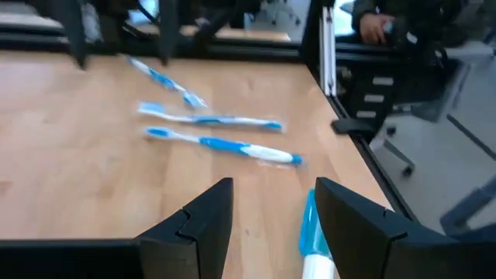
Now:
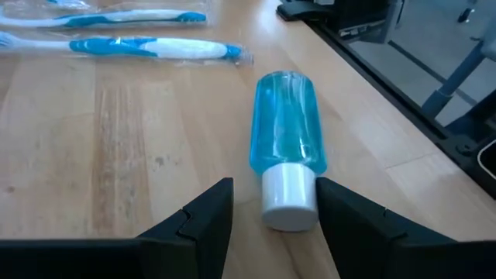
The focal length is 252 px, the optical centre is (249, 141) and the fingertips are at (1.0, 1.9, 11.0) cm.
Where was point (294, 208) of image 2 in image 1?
out of view
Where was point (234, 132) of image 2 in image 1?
[291, 221]
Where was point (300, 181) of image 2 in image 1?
[327, 269]
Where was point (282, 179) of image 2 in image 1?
[316, 265]
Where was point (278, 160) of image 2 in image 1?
[315, 251]
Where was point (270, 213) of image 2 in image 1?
out of view
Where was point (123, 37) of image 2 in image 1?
[230, 141]
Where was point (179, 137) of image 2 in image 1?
[259, 218]
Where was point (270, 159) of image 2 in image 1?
[311, 249]
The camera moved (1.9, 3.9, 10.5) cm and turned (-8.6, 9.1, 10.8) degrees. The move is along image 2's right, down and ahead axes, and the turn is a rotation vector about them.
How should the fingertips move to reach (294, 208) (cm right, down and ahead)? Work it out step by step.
Match in image 1: out of view, so can't triangulate
Depth ≈ 9.1 cm
Right of the camera = (x − centre x) × depth ÷ focal length = (294 − 249) × 9.1 ÷ 252 = 1.6 cm
Down from the camera = (y − centre y) × depth ÷ focal length = (208 − 141) × 9.1 ÷ 252 = 2.4 cm
From the fingertips = (right, down, depth) − fingertips = (1.6, 2.4, 9.1) − (1.0, 1.9, 11.0) = (0.6, 0.5, -1.9) cm
Between the fingers? yes
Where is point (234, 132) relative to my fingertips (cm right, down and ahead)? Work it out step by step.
Match in image 1: (291, 221)
Lens distortion: small
With the camera's turn undone = (291, 221) rotated by (8.6, -9.1, -10.8) degrees = (260, 175)
Parallax in y = 175 − 132 = 43 px
Pixels from centre = 175 − 141 = 34 px
Depth = (focal length × move down − pixels from centre × move ahead) ÷ parallax = (252 × 3.9 − 34 × 10.5) ÷ 43 = (982.8 − 357) ÷ 43 = 625.8 ÷ 43 = 14.6 cm
Right of the camera = (x − centre x) × depth ÷ focal length = (234 − 249) × 14.6 ÷ 252 = -0.9 cm
Down from the camera = (y − centre y) × depth ÷ focal length = (132 − 141) × 14.6 ÷ 252 = -0.5 cm
From the fingertips = (right, down, depth) − fingertips = (-0.9, -0.5, 14.6) − (1.0, 1.9, 11.0) = (-1.9, -2.4, 3.6) cm
Between the fingers? no
